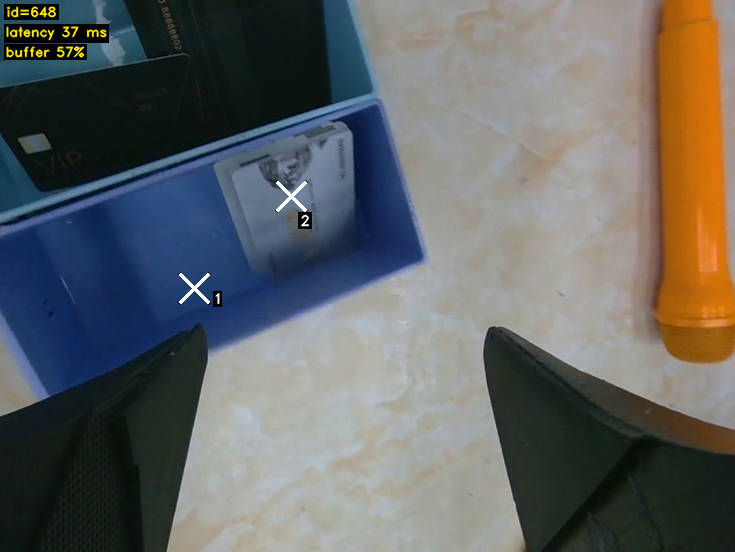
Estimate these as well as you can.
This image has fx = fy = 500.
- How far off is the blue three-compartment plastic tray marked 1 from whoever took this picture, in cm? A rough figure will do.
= 27
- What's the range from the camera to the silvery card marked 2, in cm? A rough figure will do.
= 23
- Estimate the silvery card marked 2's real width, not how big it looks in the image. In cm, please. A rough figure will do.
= 6
